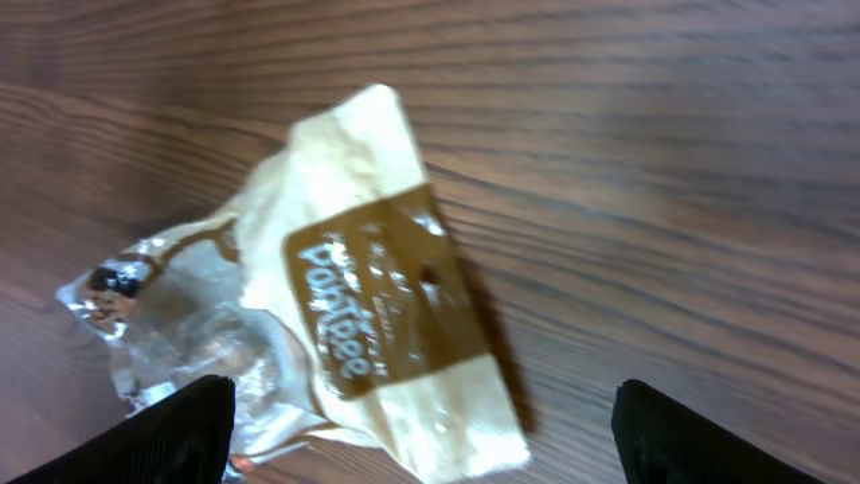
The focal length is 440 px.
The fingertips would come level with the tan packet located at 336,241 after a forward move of 8.4cm.
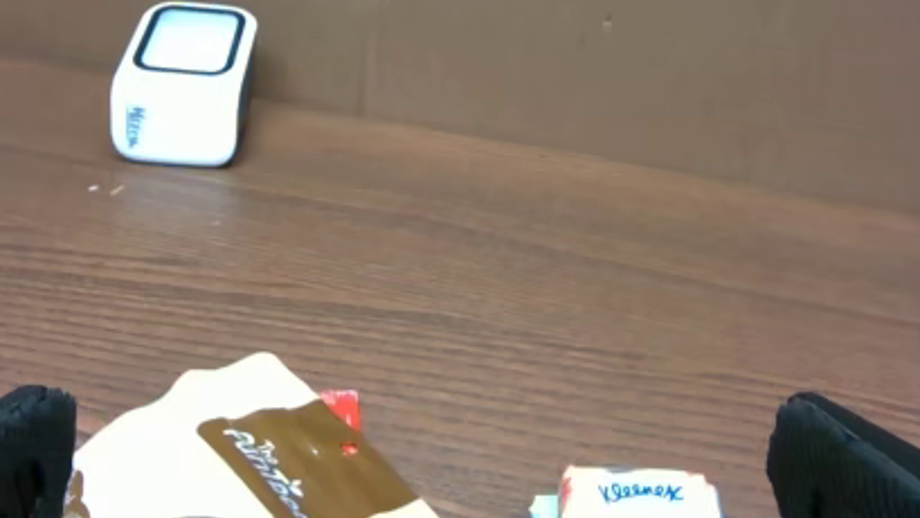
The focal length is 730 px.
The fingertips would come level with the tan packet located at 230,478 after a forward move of 12.1cm.
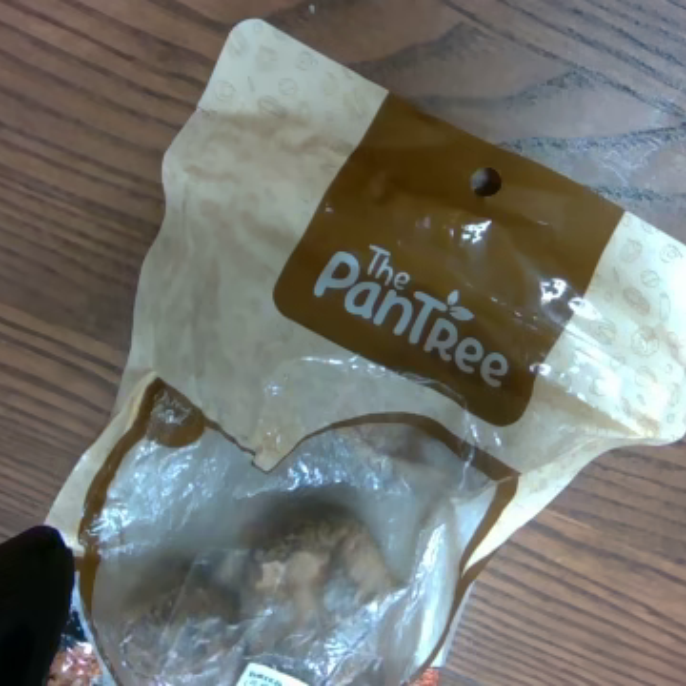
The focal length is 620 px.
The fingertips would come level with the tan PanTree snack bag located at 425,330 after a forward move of 6.9cm.
